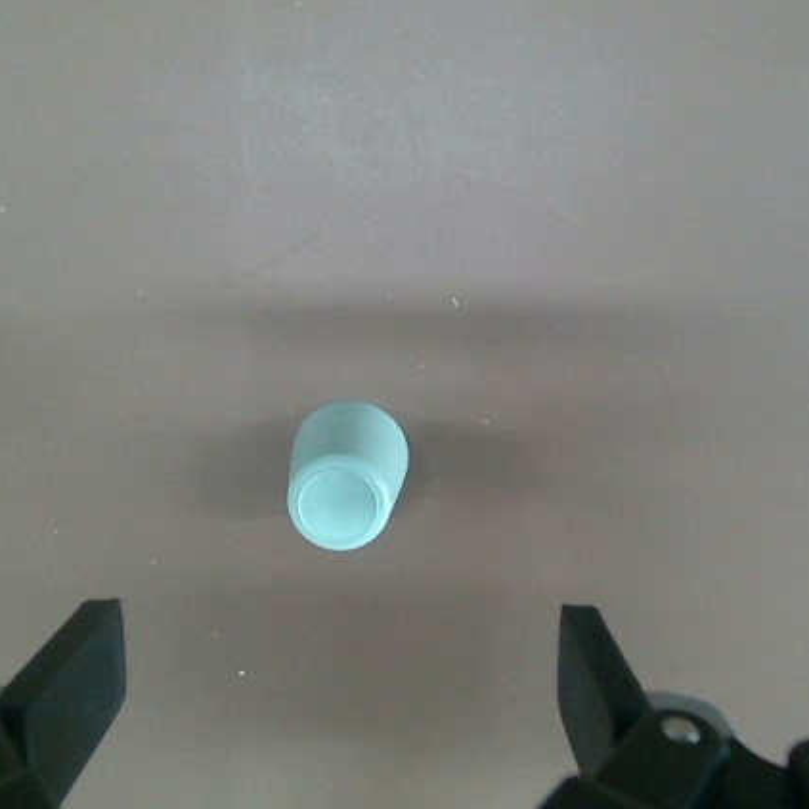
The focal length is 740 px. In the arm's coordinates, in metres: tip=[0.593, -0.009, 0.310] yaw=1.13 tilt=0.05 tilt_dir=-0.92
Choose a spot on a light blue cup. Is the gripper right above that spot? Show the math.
Light blue cup: pixel (349, 450)
Where the gripper would land: (388, 366)
Error right in the image ≈ -0.021 m
Error up in the image ≈ -0.034 m
Image right, in the arm's axes = (cos(yaw), sin(yaw)) = (cos(1.13), sin(1.13)) = (0.427, 0.904)
Image up, in the arm's axes = (-sin(yaw), cos(yaw)) = (-0.904, 0.427)
Move = error right * image right + error up * image up = -0.021 * (0.427, 0.904) + (-0.034) * (-0.904, 0.427) = (0.022, -0.034) m
Goal = tip + move = (0.593, -0.009) + (0.022, -0.034) = (0.615, -0.043) m
Length of the move = sqrt(0.022^2 + (-0.034)^2) = 0.040 m
Lined up (within 0.02 m)? 0.040 >= 0.02, so no
